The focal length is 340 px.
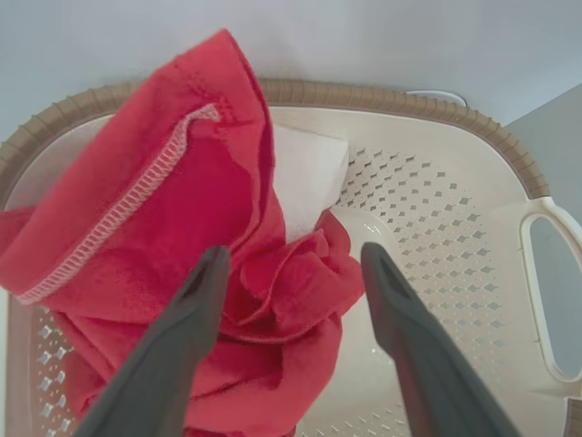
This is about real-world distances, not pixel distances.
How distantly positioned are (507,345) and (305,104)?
19.1 centimetres

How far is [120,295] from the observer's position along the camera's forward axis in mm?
151

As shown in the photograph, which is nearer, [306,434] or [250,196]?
[250,196]

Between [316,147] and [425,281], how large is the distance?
15.2cm

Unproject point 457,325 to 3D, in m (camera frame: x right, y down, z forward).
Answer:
(0.120, 0.076, 0.246)

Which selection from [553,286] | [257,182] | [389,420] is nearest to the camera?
[257,182]

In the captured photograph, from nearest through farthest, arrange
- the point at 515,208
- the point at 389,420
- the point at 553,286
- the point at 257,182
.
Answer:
the point at 257,182, the point at 515,208, the point at 389,420, the point at 553,286

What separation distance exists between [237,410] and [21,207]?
137 mm

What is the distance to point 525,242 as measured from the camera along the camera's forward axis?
199mm

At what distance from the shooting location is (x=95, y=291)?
14.5 centimetres

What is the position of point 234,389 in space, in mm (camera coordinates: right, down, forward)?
(-26, 78, 160)

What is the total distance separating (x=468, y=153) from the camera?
0.644 ft

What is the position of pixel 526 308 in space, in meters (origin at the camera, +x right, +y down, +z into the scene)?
(0.141, 0.054, 0.202)

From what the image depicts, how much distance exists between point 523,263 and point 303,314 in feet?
0.45

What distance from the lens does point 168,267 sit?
6.27 inches

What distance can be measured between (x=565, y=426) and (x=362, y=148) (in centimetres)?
18.8

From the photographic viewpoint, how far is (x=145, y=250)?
155 mm

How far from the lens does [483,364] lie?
0.737ft

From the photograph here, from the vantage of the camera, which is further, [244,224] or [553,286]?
[553,286]

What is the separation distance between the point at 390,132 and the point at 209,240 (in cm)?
12.4

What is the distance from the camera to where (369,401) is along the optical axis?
0.29m

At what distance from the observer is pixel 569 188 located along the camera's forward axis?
0.42m

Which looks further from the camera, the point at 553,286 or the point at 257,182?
the point at 553,286
